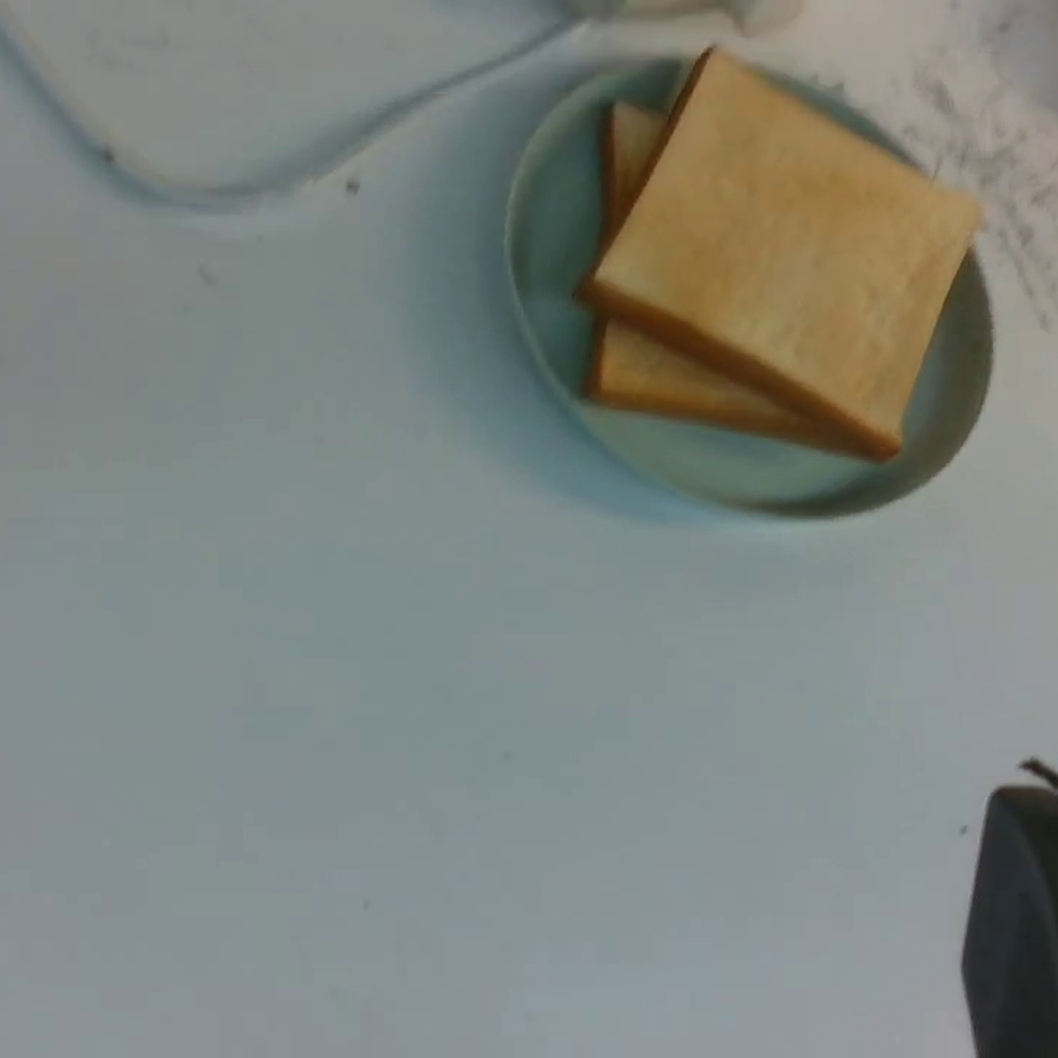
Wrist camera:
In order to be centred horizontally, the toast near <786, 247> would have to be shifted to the left.
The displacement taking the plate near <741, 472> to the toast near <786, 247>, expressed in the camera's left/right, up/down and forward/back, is 1 in to the right, 3 in up and 0 in back.
